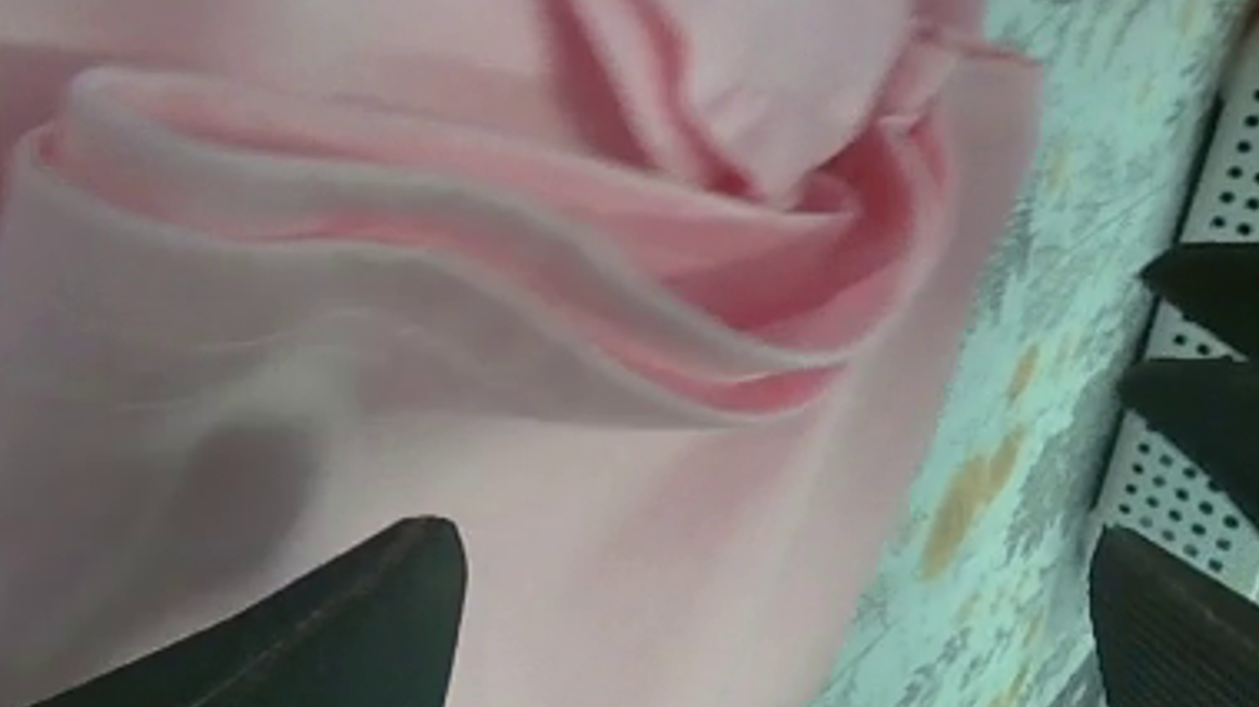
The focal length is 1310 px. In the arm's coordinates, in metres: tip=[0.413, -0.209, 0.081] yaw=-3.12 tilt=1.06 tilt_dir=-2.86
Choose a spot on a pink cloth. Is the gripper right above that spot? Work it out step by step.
Pink cloth: at (363, 64)
Where the gripper would land: (461, 423)
Error right in the image ~ 0.008 m (measured in the arm's xy plane; from this camera angle, the point appears left of the landing spot)
Error up in the image ~ 0.043 m
Image right, in the arm's axes = (cos(yaw), sin(yaw)) = (cos(-3.12), sin(-3.12)) = (-1.000, -0.022)
Image up, in the arm's axes = (-sin(yaw), cos(yaw)) = (0.022, -1.000)
Move = error right * image right + error up * image up = 0.008 * (-1.000, -0.022) + 0.043 * (0.022, -1.000) = (-0.007, -0.043) m
New position = tip + move = (0.413, -0.209) + (-0.007, -0.043) = (0.406, -0.252) m
Length of the move = sqrt((-0.007)**2 + (-0.043)**2) = 0.044 m
Lined up (within 0.02 m)? 0.044 >= 0.02, so no
